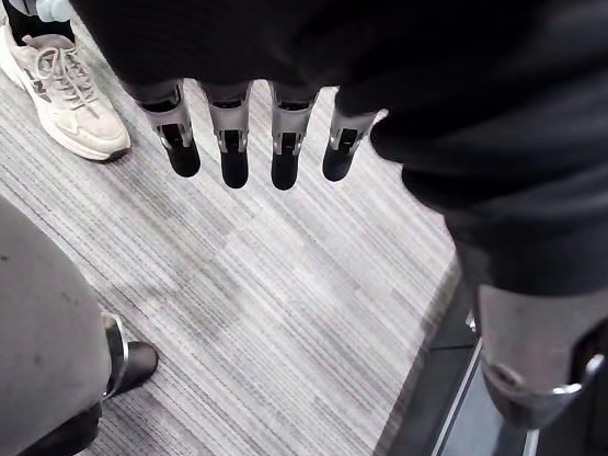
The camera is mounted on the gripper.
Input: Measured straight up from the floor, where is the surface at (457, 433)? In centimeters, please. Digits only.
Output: 13.7
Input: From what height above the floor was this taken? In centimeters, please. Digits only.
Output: 56.1
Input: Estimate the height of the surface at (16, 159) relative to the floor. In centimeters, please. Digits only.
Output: 0.0
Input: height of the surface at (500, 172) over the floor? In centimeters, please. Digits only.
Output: 53.1
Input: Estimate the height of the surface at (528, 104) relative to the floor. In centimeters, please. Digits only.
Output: 54.0
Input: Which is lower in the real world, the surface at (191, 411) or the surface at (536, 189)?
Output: surface at (191, 411)
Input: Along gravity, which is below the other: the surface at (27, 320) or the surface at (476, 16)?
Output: surface at (27, 320)
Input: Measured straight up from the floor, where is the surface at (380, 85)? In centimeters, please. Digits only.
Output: 52.5
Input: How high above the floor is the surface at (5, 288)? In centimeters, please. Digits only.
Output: 42.3
